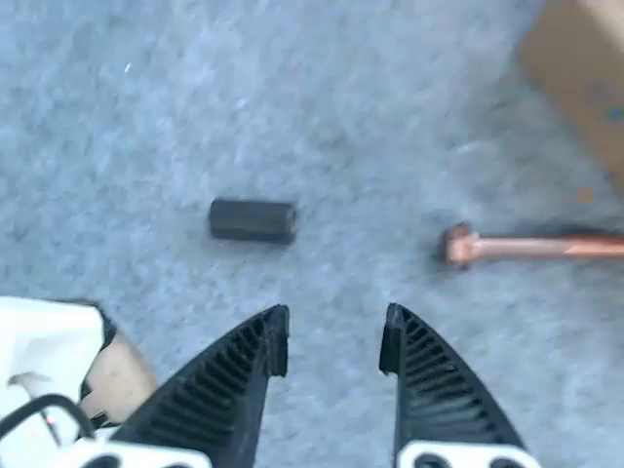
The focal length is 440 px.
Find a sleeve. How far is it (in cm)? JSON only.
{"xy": [253, 219], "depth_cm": 17.5}
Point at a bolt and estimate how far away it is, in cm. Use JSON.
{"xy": [531, 246], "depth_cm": 17.2}
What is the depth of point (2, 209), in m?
0.201
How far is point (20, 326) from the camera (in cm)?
14.2
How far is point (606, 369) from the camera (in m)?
0.170
